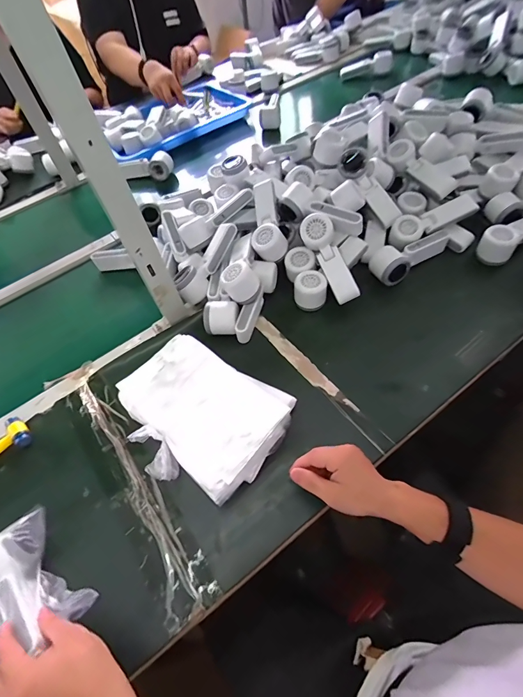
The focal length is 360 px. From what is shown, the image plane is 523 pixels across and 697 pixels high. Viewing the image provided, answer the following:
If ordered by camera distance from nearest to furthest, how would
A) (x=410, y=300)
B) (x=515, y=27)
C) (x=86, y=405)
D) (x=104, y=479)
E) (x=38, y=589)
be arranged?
(x=38, y=589) < (x=104, y=479) < (x=86, y=405) < (x=410, y=300) < (x=515, y=27)

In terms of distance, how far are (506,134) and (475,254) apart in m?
0.31

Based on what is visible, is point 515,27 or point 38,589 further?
point 515,27

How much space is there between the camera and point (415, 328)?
2.213ft

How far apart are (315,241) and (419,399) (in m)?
0.32

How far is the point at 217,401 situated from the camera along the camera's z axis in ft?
1.76

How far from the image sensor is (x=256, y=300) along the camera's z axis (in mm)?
634

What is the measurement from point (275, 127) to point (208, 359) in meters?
0.88

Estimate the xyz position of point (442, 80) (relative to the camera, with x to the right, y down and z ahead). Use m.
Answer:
(0.541, -0.799, 1.070)

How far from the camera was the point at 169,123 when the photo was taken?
3.621ft

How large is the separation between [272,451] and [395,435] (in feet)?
0.66

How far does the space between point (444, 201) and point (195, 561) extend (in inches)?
30.35

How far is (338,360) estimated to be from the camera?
1.943 ft

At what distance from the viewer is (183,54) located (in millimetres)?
1333

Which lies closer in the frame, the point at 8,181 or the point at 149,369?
the point at 149,369

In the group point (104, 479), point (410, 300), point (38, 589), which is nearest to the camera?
point (38, 589)

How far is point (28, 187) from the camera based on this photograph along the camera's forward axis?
44.48 inches

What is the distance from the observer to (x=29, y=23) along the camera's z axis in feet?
1.05

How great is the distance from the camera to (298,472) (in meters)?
0.45

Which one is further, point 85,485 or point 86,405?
point 86,405

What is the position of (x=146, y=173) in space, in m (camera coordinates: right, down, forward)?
(-0.322, -0.488, 1.001)

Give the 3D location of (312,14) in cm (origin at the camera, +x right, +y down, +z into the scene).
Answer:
(19.8, -130.3, 139.7)

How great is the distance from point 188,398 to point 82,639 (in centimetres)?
29.2
